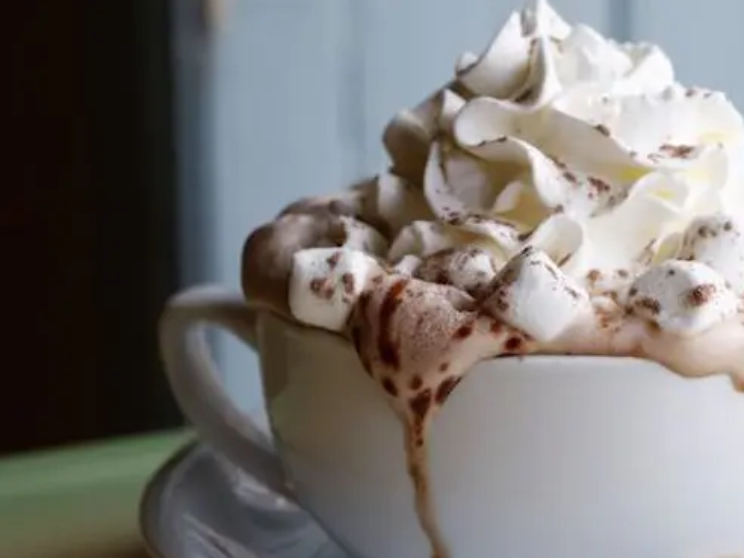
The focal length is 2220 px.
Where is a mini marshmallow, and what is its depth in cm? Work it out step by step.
Position in the image: (536, 297)
Edge pixels: (493, 279), (582, 315)
Size in the image = √((582 - 493)² + (315 - 279)²) = 96 px
True size ≈ 1.5 cm
Distance = focal length × true size / size in the image = 2220 × 1.5 / 96 = 34.7 cm
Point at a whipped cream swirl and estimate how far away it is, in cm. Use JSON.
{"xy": [567, 151], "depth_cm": 39.4}
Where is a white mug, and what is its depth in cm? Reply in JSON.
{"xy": [548, 457], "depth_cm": 35.7}
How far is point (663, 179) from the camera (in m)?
0.383
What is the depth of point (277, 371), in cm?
38.1
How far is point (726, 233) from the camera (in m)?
0.367
